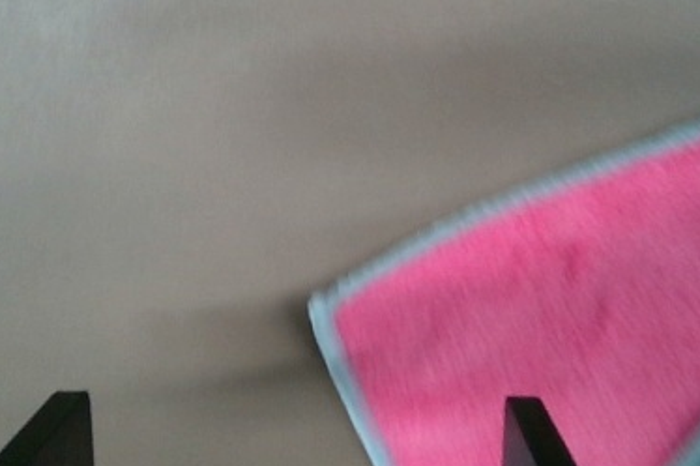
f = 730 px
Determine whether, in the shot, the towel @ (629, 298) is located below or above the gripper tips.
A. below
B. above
B
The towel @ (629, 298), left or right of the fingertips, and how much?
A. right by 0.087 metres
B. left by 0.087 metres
A
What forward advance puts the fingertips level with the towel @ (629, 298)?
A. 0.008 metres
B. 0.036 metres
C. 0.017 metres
B
